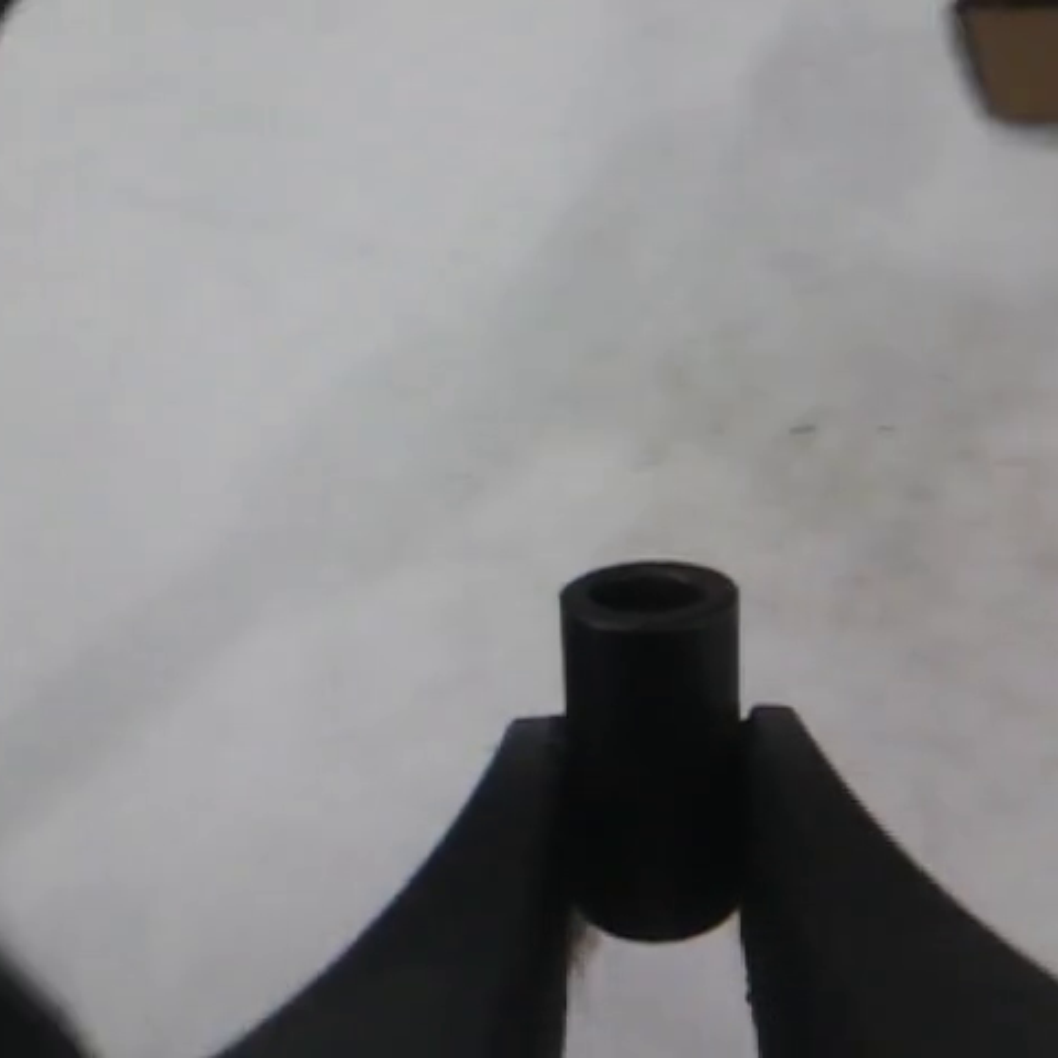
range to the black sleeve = 103 mm
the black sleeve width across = 18 mm
